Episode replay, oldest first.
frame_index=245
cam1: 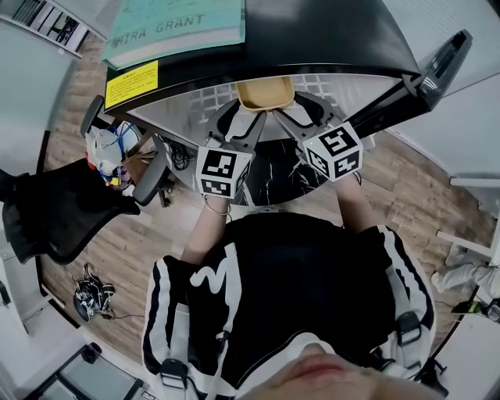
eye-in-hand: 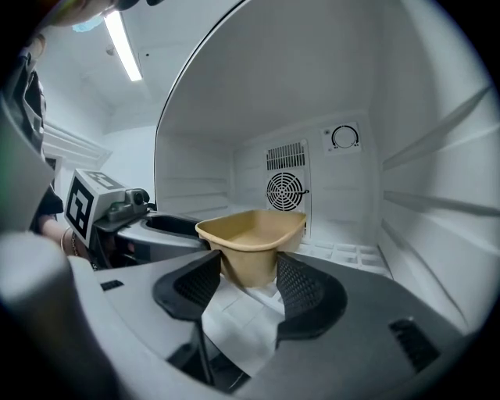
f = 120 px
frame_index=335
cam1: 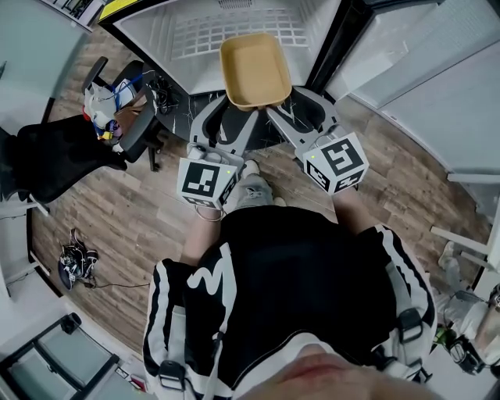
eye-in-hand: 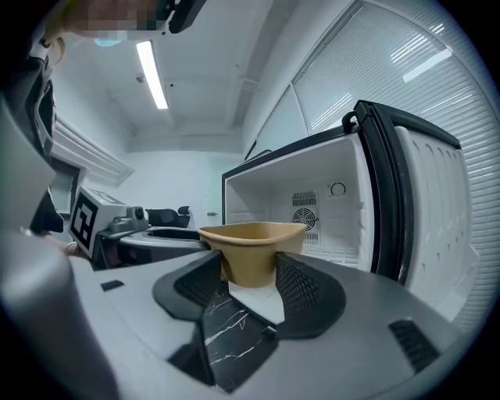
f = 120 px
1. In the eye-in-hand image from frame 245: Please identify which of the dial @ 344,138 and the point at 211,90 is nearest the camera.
The point at 211,90.
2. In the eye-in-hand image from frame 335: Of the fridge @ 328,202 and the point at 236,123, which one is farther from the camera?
The point at 236,123.
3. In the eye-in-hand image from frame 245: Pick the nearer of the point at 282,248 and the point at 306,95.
The point at 282,248.
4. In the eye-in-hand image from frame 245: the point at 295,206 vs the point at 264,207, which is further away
The point at 264,207.
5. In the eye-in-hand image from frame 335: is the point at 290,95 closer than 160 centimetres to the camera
Yes.
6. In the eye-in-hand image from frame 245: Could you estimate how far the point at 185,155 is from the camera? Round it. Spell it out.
Twenty-five centimetres.
